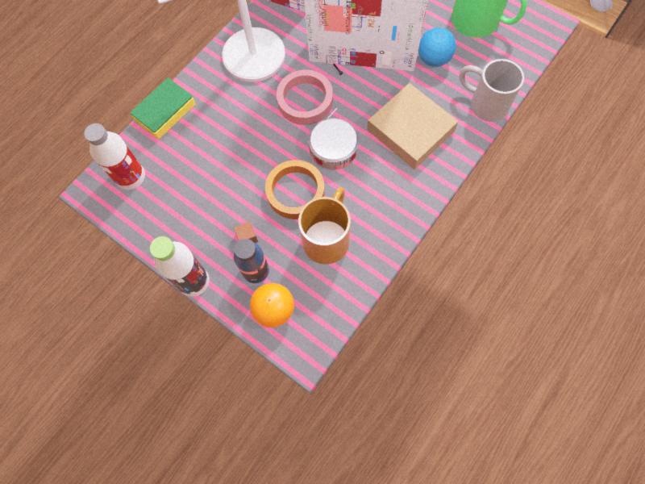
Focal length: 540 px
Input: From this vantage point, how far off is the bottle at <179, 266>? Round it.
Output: approximately 74 centimeters
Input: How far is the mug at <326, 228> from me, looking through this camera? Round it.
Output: approximately 88 centimeters
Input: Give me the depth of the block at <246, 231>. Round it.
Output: approximately 86 centimeters
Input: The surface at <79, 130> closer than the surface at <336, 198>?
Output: no
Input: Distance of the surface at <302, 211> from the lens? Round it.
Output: approximately 80 centimeters
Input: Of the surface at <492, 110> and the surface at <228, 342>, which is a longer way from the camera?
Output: the surface at <228, 342>
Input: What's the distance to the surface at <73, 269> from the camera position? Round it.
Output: approximately 173 centimeters
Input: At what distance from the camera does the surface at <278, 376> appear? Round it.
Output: approximately 159 centimeters
